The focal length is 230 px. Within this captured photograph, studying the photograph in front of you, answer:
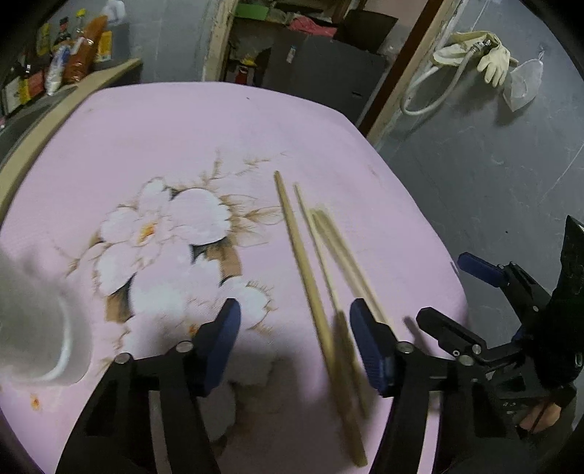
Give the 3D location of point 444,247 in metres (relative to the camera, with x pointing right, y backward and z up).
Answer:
(0.174, -0.217, -0.001)

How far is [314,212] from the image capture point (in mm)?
181

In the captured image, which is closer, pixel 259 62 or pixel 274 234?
pixel 274 234

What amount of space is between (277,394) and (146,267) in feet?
0.345

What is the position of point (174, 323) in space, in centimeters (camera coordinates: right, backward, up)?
(-6.4, -10.3, -4.2)

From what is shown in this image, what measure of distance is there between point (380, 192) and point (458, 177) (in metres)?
0.665

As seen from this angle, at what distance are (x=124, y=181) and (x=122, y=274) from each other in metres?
0.085

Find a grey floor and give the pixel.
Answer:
(492, 182)

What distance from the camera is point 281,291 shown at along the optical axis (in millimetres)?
138

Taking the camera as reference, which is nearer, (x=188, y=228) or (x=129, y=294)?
(x=129, y=294)

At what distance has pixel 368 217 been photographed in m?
0.198

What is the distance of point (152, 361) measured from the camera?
6.3 centimetres

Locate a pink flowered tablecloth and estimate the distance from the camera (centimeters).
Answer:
[182, 127], 19.2 centimeters

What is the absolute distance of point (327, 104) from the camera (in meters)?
1.027

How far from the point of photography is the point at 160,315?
0.102 metres

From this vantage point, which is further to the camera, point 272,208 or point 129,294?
point 272,208

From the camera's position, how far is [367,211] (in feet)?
0.664

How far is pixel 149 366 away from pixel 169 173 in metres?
0.150

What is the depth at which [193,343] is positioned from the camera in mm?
75

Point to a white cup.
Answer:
(36, 327)

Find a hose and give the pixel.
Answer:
[461, 68]
